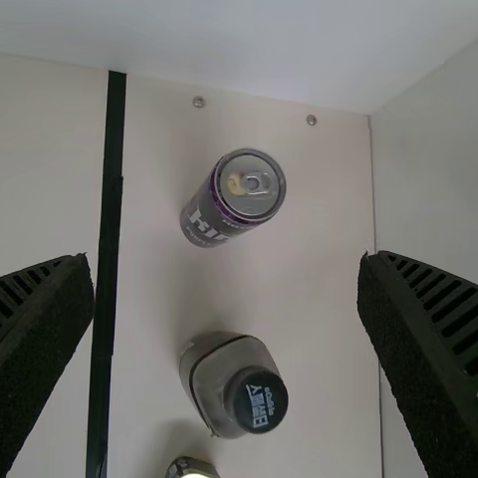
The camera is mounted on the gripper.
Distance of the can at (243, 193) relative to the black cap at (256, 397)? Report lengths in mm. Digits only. 137
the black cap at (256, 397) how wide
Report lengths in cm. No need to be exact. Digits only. 4
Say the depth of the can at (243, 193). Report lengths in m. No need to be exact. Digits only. 0.28
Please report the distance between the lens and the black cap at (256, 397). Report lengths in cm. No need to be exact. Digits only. 25
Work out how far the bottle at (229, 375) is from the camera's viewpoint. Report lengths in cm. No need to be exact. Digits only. 26
